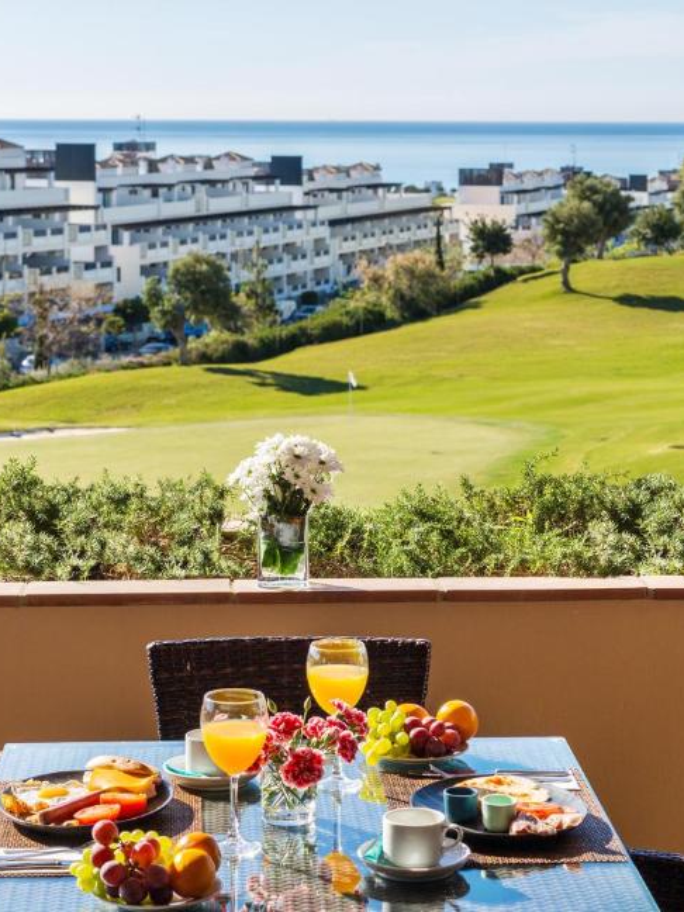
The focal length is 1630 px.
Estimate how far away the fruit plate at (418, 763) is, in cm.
267.8
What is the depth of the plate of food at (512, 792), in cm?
252.0
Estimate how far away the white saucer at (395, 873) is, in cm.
224.0
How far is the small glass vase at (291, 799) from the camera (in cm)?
227.0
